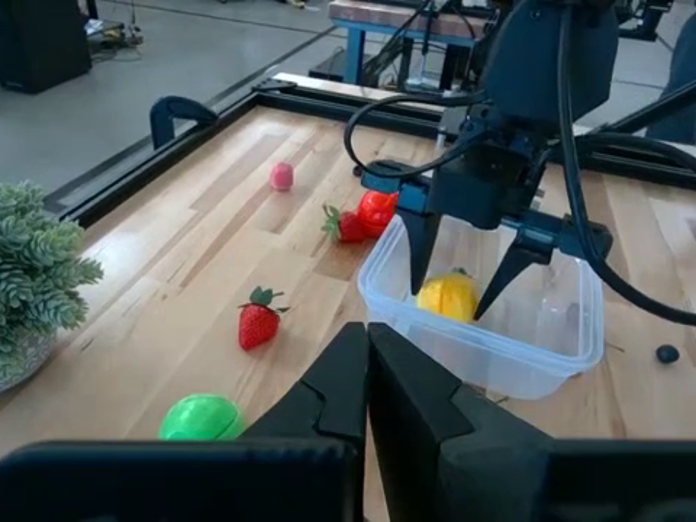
Q1. Moving a pointer leftward across the image, is the yellow fruit at 448,297 reached after the strawberry at 258,326?
A1. no

Q2. From the camera's view, to catch the yellow fruit at 448,297 before it topples sideways into the strawberry at 258,326, put the support on its left or right side?
A2. left

